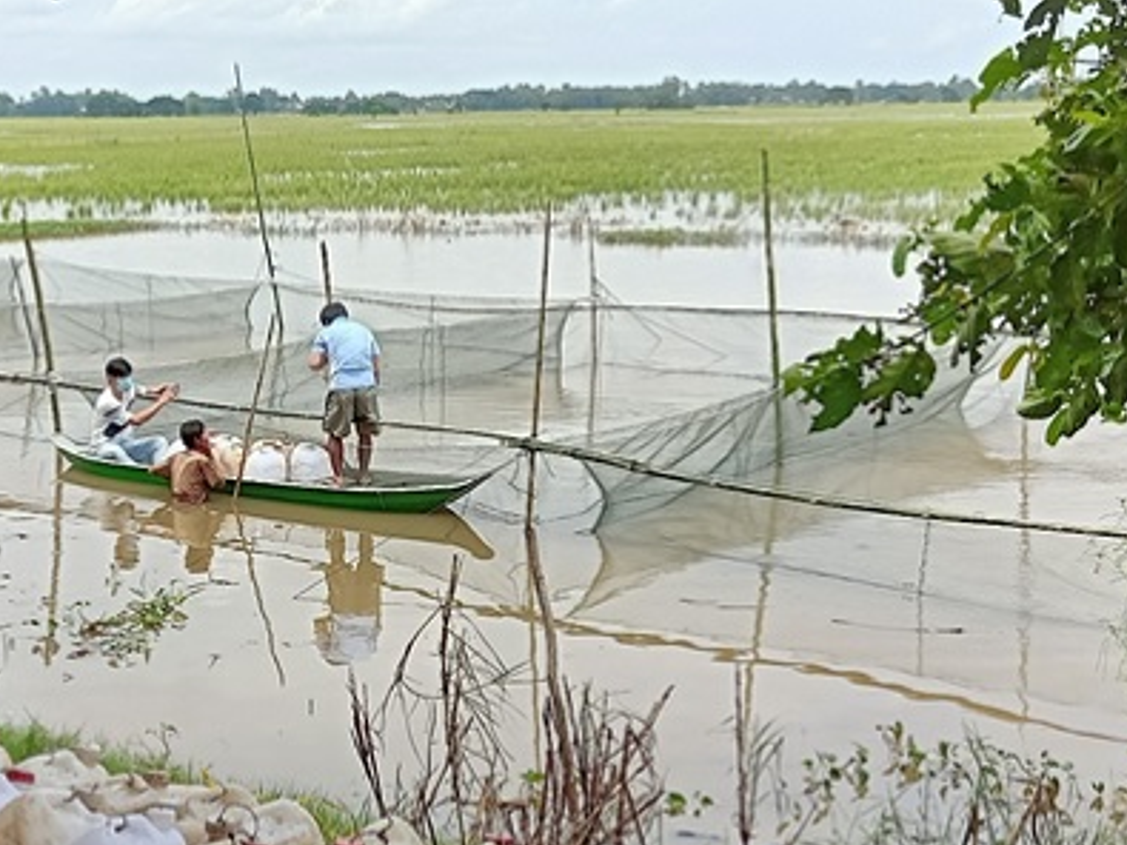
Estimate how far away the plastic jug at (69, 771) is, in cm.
335.4
